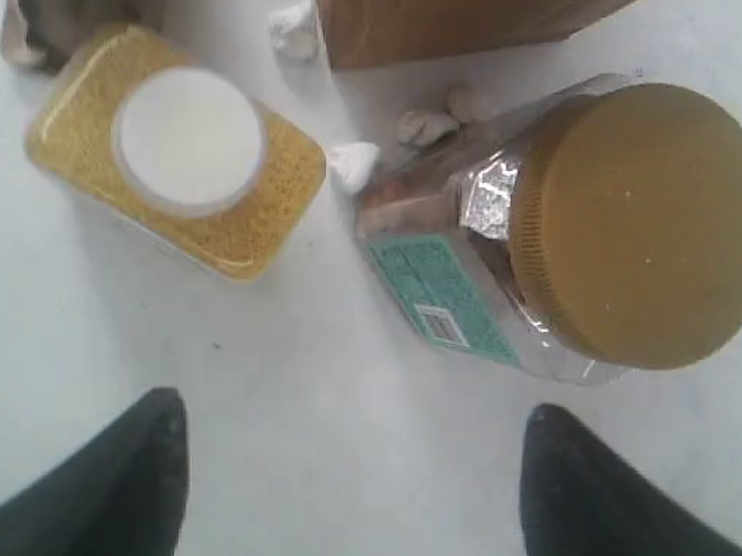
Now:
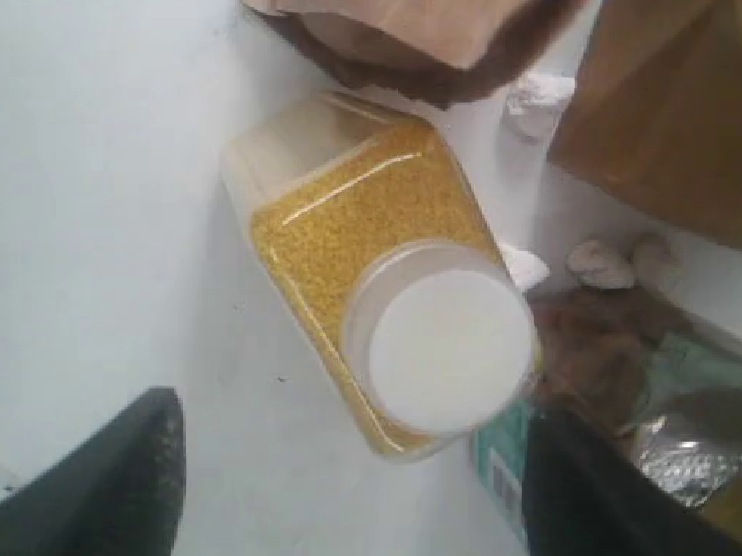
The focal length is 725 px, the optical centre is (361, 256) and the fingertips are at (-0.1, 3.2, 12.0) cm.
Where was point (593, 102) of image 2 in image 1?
out of view
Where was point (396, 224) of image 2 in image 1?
[130, 92]
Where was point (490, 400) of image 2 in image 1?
[240, 160]
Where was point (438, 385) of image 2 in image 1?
[193, 164]
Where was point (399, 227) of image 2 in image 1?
[132, 91]
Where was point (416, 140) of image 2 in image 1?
[117, 28]
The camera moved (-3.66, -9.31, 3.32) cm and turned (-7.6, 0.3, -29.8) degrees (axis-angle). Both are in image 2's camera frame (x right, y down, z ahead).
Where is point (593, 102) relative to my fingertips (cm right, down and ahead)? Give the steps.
In image 1: out of view, so can't triangulate
Depth by eye ≈ 30.3 cm
Right of the camera = (x - centre x) * depth / focal length = (593 - 361) * 30.3 / 725 = 9.7 cm
Down from the camera = (y - centre y) * depth / focal length = (102 - 256) * 30.3 / 725 = -6.4 cm
From the fingertips = (right, down, depth) - fingertips = (9.7, -6.4, 30.3) - (-0.1, 3.2, 12.0) = (9.8, -9.6, 18.3) cm
Is that point where the fingertips would close? no
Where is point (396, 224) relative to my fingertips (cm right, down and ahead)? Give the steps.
In image 1: (130, 92)
Lens distortion: small
With the camera's turn undone = (130, 92) rotated by (7.6, -0.3, 29.8) degrees = (258, -110)
Parallax in y = -110 - 224 = -334 px
Pixels from centre = -110 - 256 = -366 px
Depth = (focal length * move down - pixels from centre * move ahead) / parallax = (725 * (-9.31) - (-366) * 3.32) / (-334) = (-6749.75 - (-1215.12)) / (-334) = -5534.63 / (-334) = 16.6 cm
Right of the camera = (x - centre x) * depth / focal length = (396 - 361) * 16.6 / 725 = 0.8 cm
Down from the camera = (y - centre y) * depth / focal length = (224 - 256) * 16.6 / 725 = -0.7 cm
From the fingertips = (right, down, depth) - fingertips = (0.8, -0.7, 16.6) - (-0.1, 3.2, 12.0) = (0.9, -3.9, 4.6) cm
Is that point where the fingertips would close? no
